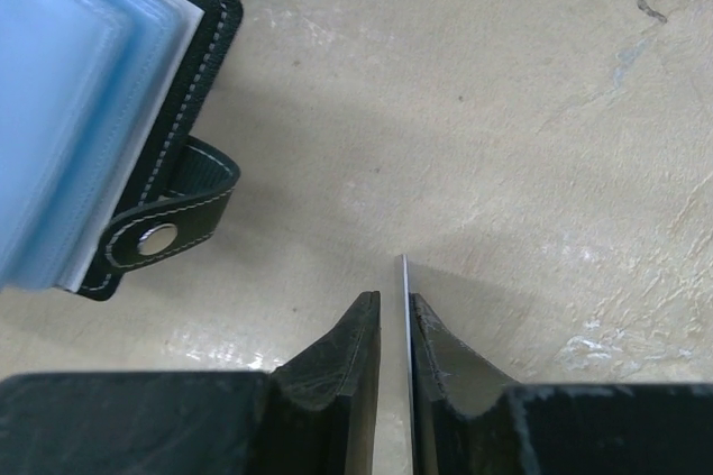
(1) Which direction, right or left, gets the holder at (26, 93) over to the thin light credit card at (405, 284)?
Solution: Right.
(2) Measured from the camera, is the holder at (26, 93) farther or closer than the thin light credit card at (405, 284)?
Solution: Closer.
(3) The thin light credit card at (405, 284) remains still. In the picture, must the holder at (26, 93) travel down or up to get to it?
Solution: Down.
